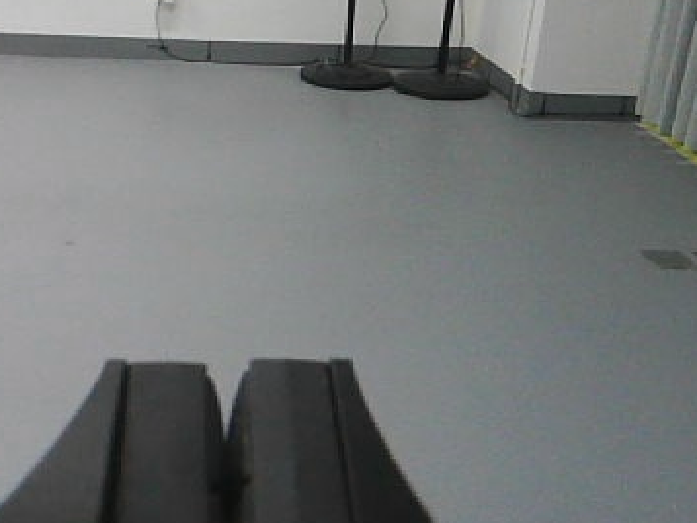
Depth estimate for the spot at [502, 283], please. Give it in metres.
2.353m
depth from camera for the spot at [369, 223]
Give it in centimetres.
262.1cm
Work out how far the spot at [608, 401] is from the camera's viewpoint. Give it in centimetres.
192.5cm
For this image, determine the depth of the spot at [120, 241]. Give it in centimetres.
237.7cm
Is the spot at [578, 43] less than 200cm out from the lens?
No
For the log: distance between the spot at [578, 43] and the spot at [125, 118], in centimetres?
166.4cm
